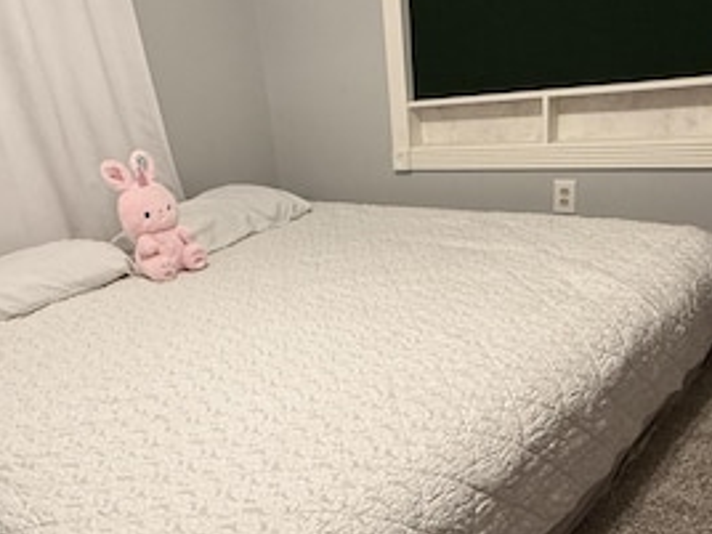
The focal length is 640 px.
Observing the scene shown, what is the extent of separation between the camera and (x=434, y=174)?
2.61 metres

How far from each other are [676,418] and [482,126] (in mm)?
1271

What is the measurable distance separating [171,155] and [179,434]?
1749 millimetres

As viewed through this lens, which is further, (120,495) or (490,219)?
(490,219)

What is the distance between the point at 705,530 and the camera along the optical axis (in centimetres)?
130

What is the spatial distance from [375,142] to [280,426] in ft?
6.27

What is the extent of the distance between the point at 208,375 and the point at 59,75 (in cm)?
146

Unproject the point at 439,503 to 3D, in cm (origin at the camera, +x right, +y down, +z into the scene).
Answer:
(10, 32, 84)

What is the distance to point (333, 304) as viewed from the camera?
1.49 metres

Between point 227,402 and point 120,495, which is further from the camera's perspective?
point 227,402

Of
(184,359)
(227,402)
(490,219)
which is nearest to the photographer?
(227,402)

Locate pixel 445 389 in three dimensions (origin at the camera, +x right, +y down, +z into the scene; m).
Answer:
(0.13, 0.20, 1.05)

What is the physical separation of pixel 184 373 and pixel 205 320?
0.29 meters

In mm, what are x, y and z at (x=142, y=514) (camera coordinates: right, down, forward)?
(-279, 320, 767)

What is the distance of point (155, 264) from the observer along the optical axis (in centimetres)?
182

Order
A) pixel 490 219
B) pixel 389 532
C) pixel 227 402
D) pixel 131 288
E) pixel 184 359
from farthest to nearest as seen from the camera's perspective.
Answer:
pixel 490 219 → pixel 131 288 → pixel 184 359 → pixel 227 402 → pixel 389 532

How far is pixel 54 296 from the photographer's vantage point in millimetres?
1676

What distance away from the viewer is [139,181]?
6.26 ft

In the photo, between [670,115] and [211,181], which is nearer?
[670,115]

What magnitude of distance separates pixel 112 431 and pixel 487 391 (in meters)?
0.61

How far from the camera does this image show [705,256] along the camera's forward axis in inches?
67.3

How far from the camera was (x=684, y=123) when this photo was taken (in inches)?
86.0

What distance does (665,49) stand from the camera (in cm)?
212
